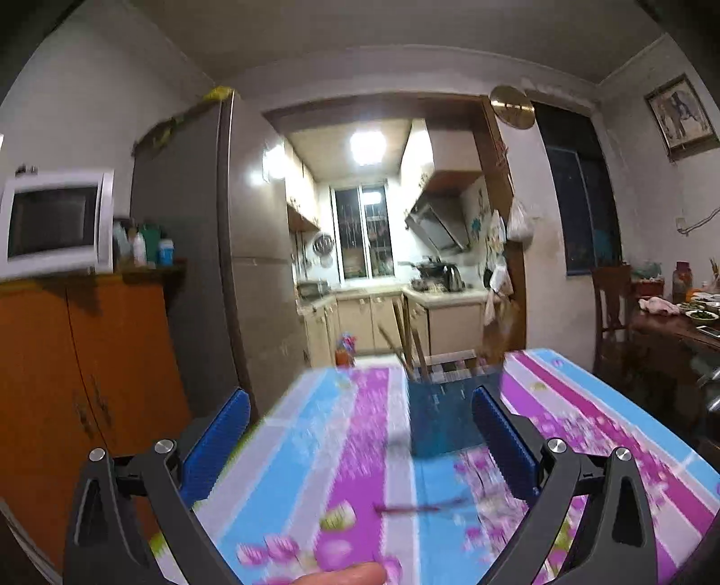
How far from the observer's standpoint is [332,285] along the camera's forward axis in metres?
3.736

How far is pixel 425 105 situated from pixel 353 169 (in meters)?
1.942

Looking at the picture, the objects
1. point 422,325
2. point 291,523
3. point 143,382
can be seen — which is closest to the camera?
point 291,523

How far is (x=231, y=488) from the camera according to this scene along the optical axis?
0.323 meters

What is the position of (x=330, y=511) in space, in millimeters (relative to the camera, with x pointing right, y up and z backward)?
(-37, -265, -285)

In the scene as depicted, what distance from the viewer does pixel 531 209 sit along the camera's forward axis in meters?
1.400

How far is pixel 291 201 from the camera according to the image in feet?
7.357

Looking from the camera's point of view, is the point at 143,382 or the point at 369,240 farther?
the point at 369,240

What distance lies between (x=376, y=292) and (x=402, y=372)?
2.552m

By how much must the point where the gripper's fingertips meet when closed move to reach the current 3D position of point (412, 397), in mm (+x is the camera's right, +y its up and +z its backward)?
(77, -94, -244)

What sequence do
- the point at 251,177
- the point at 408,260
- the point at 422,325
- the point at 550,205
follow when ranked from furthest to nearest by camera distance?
the point at 408,260 > the point at 422,325 > the point at 550,205 > the point at 251,177

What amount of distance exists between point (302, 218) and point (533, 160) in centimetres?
226.5

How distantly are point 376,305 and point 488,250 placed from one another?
1.656m

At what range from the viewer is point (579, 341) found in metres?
1.483

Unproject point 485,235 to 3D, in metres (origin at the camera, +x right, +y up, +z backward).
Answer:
(0.972, 0.550, -1.928)

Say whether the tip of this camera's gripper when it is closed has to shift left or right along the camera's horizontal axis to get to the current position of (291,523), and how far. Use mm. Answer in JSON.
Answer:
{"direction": "left", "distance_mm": 85}

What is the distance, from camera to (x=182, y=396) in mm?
837

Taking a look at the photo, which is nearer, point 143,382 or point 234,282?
point 143,382

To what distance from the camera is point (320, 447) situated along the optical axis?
43.9 centimetres

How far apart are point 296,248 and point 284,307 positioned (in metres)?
2.463

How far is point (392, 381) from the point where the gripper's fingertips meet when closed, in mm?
603

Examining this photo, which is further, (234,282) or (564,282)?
(564,282)

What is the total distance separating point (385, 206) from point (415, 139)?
5.451ft

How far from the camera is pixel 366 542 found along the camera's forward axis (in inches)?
9.03

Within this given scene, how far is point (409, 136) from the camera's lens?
228.8cm

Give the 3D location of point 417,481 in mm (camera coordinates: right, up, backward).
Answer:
(83, -247, -330)

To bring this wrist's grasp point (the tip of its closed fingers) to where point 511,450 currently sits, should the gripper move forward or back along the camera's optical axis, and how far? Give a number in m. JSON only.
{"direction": "back", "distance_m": 0.057}
